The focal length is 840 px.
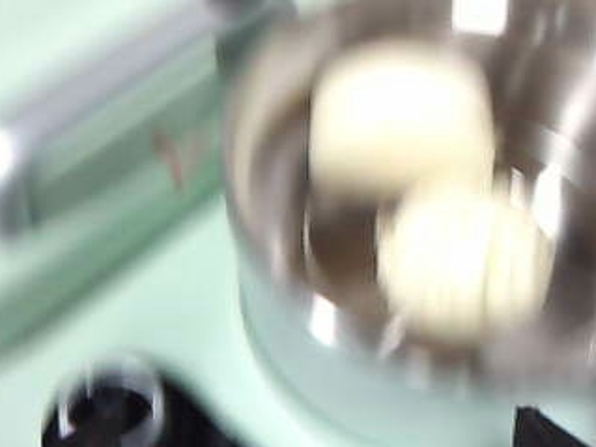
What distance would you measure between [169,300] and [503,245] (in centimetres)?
12.5

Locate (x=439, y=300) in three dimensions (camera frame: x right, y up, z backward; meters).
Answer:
(0.041, -0.022, -0.244)

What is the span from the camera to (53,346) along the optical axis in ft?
0.969

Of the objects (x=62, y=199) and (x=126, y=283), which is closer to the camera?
(x=62, y=199)

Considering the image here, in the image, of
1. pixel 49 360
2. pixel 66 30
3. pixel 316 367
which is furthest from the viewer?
pixel 66 30

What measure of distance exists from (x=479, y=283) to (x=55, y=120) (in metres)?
0.138

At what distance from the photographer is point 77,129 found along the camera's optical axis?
10.44 inches

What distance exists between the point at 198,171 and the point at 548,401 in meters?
0.156

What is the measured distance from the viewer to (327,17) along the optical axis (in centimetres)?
27.2

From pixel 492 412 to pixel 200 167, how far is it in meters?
0.147

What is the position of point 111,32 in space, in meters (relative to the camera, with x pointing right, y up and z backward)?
(-0.073, 0.074, -0.331)

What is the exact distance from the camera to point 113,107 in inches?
10.69

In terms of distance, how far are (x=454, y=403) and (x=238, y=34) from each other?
15.3 centimetres

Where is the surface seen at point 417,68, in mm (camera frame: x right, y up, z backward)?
(39, 50, -272)

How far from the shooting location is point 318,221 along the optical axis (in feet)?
0.960

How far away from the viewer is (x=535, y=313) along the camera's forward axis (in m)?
0.251

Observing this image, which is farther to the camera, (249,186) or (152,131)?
(152,131)

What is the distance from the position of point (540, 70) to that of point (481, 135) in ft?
0.123

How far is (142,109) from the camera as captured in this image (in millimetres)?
302

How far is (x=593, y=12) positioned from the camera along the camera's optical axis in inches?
10.50

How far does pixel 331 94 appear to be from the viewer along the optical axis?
0.901 ft

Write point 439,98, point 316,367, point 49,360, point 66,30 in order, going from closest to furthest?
point 316,367
point 439,98
point 49,360
point 66,30

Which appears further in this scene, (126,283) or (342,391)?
(126,283)
